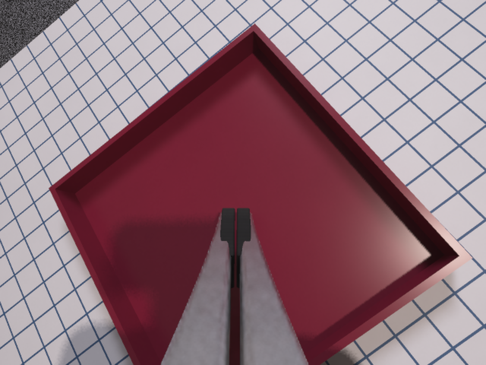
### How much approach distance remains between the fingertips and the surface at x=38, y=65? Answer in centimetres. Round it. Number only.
11

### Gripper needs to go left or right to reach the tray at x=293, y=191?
right

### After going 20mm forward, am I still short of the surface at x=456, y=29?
Yes

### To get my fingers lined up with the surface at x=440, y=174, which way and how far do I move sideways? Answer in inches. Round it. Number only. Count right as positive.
4

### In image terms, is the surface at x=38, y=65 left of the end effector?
Yes

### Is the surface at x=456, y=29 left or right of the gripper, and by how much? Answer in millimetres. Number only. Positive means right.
111

